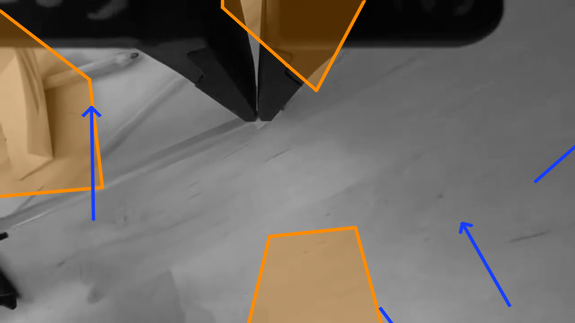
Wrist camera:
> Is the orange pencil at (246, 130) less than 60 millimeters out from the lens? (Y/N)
N.
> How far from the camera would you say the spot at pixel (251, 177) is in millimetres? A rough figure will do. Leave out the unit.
115
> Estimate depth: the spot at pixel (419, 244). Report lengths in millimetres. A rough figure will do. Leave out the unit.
86
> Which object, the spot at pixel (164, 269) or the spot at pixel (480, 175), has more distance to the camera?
spot at pixel (164, 269)
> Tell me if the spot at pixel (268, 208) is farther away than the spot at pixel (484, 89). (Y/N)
Y.
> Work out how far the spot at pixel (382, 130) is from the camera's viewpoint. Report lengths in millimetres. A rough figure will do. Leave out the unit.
92
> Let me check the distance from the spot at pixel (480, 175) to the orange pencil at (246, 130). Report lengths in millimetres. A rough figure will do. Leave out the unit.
80
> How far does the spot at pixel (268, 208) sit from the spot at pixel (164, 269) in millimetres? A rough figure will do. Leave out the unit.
64
